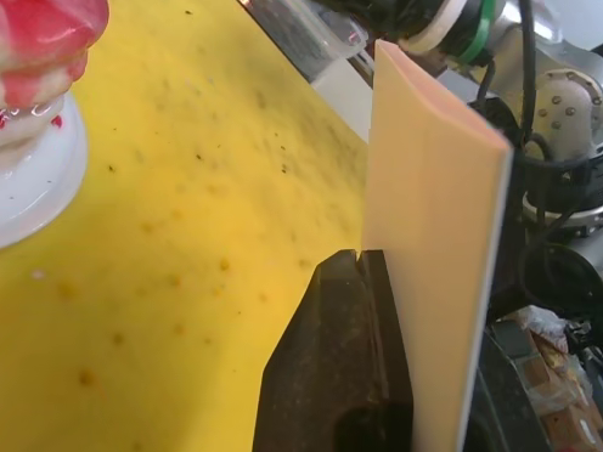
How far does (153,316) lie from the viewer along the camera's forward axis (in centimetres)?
15.7

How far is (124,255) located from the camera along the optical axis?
162 mm

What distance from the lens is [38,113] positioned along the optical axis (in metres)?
0.129

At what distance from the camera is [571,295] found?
13.90 inches

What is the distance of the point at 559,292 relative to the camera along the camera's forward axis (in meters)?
0.357

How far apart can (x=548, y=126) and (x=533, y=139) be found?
12mm

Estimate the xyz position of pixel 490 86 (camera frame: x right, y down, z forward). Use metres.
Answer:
(0.129, -0.095, 0.317)

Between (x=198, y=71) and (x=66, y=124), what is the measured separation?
0.124 metres

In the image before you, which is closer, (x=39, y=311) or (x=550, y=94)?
(x=39, y=311)

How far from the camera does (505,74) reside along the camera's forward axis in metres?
0.304

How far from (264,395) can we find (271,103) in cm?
27.2

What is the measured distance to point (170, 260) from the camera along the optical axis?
176 millimetres

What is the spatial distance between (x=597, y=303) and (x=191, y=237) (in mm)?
313

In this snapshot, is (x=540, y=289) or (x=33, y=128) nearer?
(x=33, y=128)

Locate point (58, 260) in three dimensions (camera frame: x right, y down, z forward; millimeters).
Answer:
(-71, 10, 145)

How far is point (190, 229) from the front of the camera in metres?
0.194

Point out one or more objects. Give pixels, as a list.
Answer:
- matchbox (434, 288)

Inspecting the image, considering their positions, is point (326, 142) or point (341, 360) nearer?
point (341, 360)
